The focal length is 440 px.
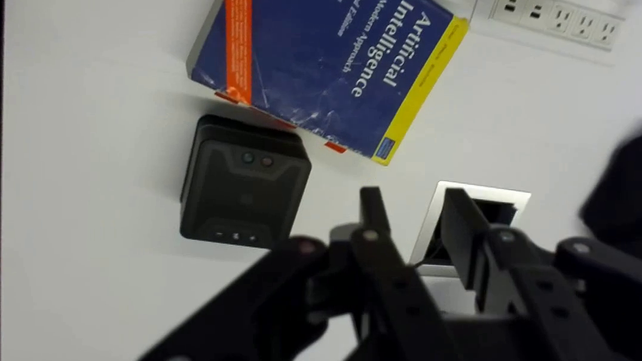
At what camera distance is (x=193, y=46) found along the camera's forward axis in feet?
1.453

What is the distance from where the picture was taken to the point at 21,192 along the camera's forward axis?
1.571 feet

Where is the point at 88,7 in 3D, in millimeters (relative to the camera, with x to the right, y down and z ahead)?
(-219, -164, 416)

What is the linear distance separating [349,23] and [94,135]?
293 millimetres

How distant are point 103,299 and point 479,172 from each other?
52.4 centimetres

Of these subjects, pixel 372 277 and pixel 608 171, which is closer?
pixel 372 277

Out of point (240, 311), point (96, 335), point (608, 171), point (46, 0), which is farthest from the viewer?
point (608, 171)

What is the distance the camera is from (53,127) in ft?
1.501

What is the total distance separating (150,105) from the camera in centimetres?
47.0

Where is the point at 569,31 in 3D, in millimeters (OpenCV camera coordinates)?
(315, -189, 544)

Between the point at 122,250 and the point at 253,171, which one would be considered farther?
the point at 122,250

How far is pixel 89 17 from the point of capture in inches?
16.54

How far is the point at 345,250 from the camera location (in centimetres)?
12.7

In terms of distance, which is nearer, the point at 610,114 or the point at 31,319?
the point at 31,319

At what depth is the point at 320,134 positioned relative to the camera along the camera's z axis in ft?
1.579

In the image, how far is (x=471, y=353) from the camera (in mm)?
86

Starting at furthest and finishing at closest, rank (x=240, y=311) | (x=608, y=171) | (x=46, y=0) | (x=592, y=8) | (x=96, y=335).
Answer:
(x=608, y=171) → (x=96, y=335) → (x=592, y=8) → (x=46, y=0) → (x=240, y=311)

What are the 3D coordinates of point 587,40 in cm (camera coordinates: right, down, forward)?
(34.6, -18.1, 55.5)

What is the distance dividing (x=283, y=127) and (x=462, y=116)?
0.235 meters

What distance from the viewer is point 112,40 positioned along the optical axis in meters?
0.434

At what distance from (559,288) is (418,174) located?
501mm

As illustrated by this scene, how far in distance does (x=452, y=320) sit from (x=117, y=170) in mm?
474

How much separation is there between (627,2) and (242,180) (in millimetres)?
531
